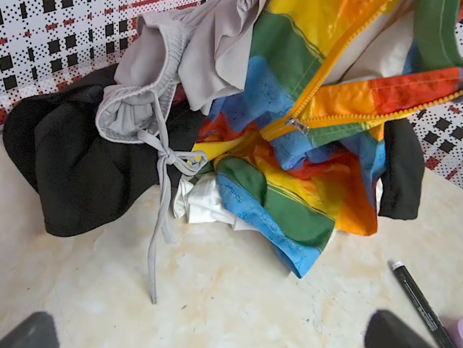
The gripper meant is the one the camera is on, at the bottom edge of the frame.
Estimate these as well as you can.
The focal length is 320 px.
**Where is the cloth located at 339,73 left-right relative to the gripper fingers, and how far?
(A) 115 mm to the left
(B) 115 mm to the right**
B

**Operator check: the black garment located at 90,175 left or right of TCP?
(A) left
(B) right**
A

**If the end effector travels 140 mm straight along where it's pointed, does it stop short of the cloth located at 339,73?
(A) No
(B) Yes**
B

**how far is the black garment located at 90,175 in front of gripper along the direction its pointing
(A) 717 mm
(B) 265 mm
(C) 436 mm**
B

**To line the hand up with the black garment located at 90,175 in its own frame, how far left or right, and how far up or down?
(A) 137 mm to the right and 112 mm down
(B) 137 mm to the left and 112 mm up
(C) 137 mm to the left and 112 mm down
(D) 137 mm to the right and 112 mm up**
C

